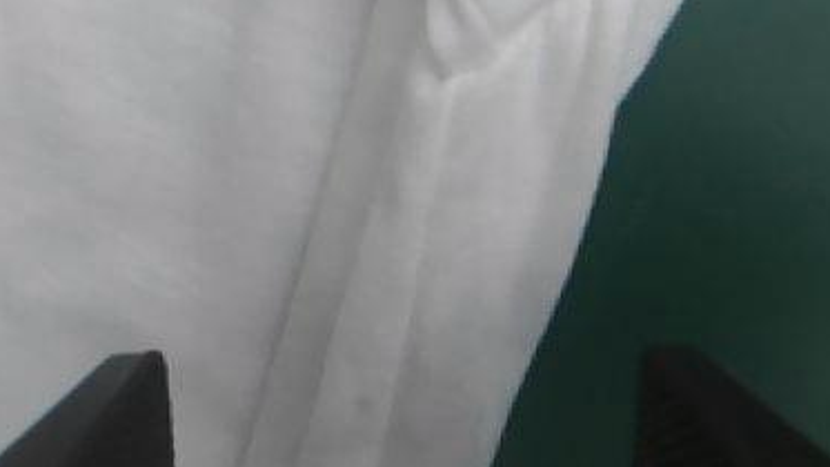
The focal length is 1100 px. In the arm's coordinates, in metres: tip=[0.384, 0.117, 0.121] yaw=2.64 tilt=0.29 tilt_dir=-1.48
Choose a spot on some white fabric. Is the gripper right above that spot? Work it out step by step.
White fabric: pixel (194, 7)
Spot straight below the gripper: (424, 343)
Error right in the picture ≈ -0.037 m
Error up in the picture ≈ 0.046 m
Picture right, in the arm's axes = (cos(yaw), sin(yaw)) = (cos(2.64), sin(2.64)) = (-0.877, 0.481)
Picture up, in the arm's axes = (-sin(yaw), cos(yaw)) = (-0.481, -0.877)
Move = error right * picture right + error up * picture up = -0.037 * (-0.877, 0.481) + 0.046 * (-0.481, -0.877) = (0.010, -0.058) m
New position = tip + move = (0.384, 0.117) + (0.010, -0.058) = (0.394, 0.059) m
Length of the move = sqrt(0.010^2 + (-0.058)^2) = 0.059 m
Lined up (within 0.02 m)? 0.059 >= 0.02, so no
